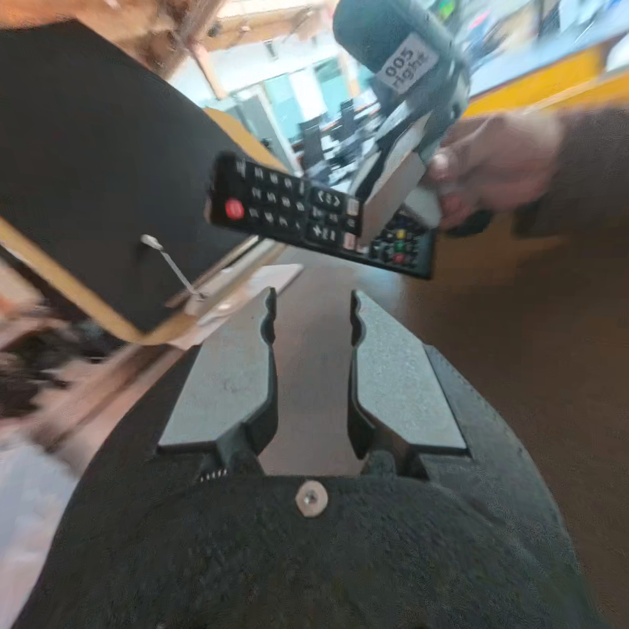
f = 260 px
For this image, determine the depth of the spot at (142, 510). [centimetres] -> Roughly 5.1 centimetres.
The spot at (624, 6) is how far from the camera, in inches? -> Approximately 52.1 inches.
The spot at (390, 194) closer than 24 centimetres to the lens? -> yes
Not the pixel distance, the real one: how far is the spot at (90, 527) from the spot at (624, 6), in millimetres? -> Looks like 2585 millimetres.
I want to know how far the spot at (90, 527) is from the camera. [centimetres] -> Maybe 4.9 centimetres.
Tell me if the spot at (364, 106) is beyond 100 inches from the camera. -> yes
